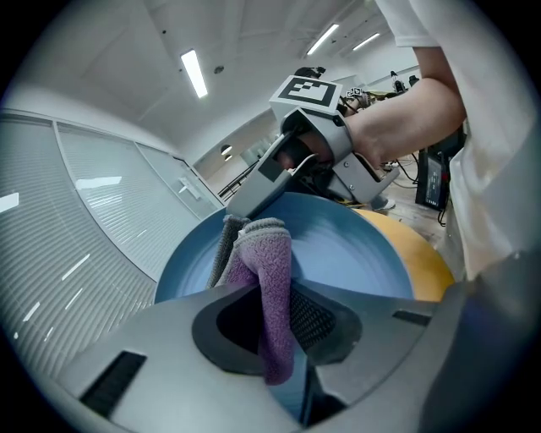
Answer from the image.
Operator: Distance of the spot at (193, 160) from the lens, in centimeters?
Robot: 308 cm.
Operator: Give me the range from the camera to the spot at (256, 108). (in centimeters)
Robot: 314 cm.
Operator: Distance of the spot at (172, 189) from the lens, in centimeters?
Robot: 140 cm.
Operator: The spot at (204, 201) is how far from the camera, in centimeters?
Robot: 226 cm.
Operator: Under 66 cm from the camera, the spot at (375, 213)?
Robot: Yes.
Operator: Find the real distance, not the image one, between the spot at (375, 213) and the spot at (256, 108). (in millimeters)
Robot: 4252 mm.
